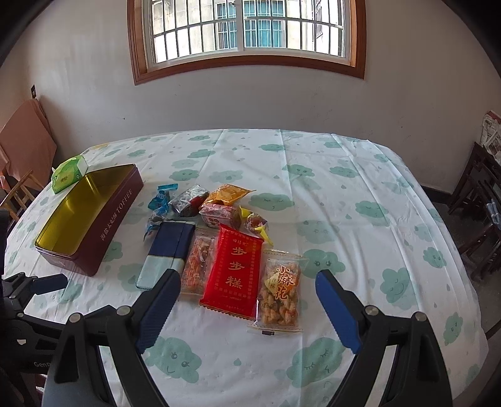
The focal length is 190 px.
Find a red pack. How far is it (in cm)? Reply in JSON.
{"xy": [232, 287], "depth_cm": 18.5}
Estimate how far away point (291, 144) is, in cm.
47.4
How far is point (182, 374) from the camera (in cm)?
13.5
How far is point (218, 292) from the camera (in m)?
0.176
